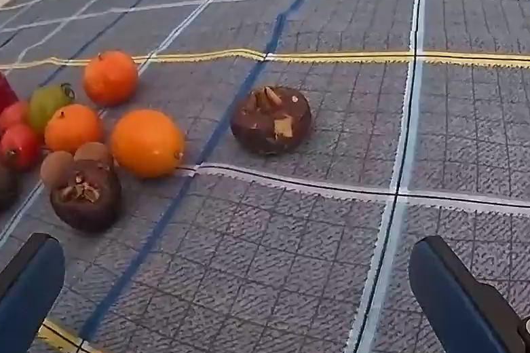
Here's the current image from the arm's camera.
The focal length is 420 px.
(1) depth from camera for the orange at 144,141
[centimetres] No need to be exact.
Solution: 21 cm
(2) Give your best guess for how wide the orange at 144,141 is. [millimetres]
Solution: 40 mm
